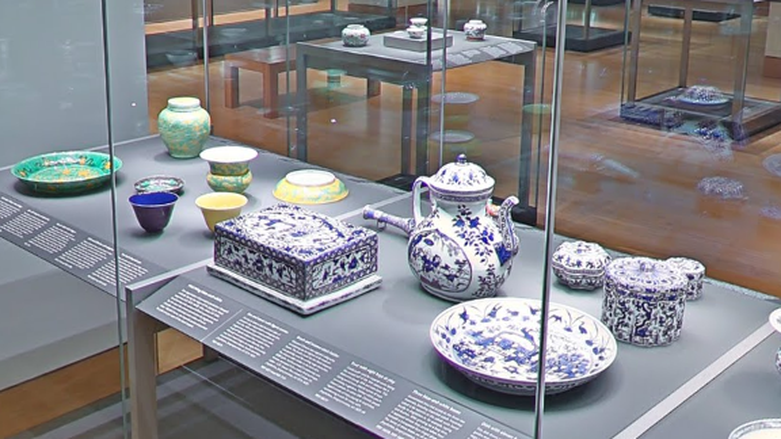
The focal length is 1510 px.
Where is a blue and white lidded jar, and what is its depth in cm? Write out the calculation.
Pixel: (644, 301)
Edges: (627, 258), (662, 344)
Span in the image = √((662 - 627)² + (344 - 258)²) = 93 px
Physical span ≈ 14.4 cm
Distance from the camera = focal length × physical span / span in the image = 1510 × 14.4 / 93 = 233.8 cm
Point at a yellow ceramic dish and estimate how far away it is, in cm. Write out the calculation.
Pixel: (311, 187)
Edges: (274, 189), (346, 187)
Span in the image = √((346 - 274)² + (189 - 187)²) = 72 px
Physical span ≈ 14.3 cm
Distance from the camera = focal length × physical span / span in the image = 1510 × 14.3 / 72 = 299.9 cm
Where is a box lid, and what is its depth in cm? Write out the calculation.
Pixel: (294, 231)
Edges: (217, 224), (374, 237)
Span in the image = √((374 - 217)² + (237 - 224)²) = 158 px
Physical span ≈ 27.4 cm
Distance from the camera = focal length × physical span / span in the image = 1510 × 27.4 / 158 = 261.9 cm
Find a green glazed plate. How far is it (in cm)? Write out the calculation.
Pixel: (65, 171)
Edges: (11, 172), (121, 167)
Span in the image = √((121 - 11)² + (172 - 167)²) = 110 px
Physical span ≈ 22.2 cm
Distance from the camera = focal length × physical span / span in the image = 1510 × 22.2 / 110 = 304.7 cm
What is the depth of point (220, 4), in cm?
336.8
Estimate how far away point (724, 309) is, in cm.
247.2
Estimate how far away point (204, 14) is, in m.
3.339
